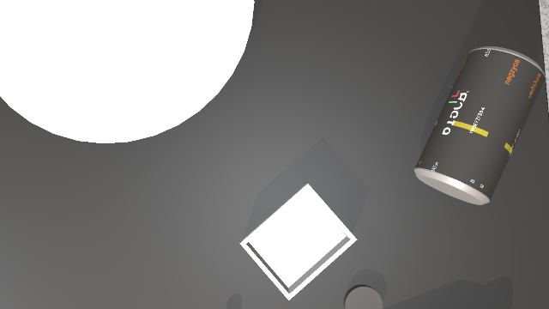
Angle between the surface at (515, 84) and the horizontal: 6 deg
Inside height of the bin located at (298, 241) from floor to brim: 1.1 in
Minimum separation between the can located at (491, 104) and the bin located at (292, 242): 3.0 in
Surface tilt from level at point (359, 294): 0 deg
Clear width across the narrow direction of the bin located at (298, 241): 2.2 in
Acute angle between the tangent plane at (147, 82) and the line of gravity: 74 deg
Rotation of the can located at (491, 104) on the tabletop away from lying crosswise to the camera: 64 deg
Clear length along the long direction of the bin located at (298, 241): 2.7 in
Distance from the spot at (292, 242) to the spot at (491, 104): 8.1 in
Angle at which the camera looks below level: 86 deg
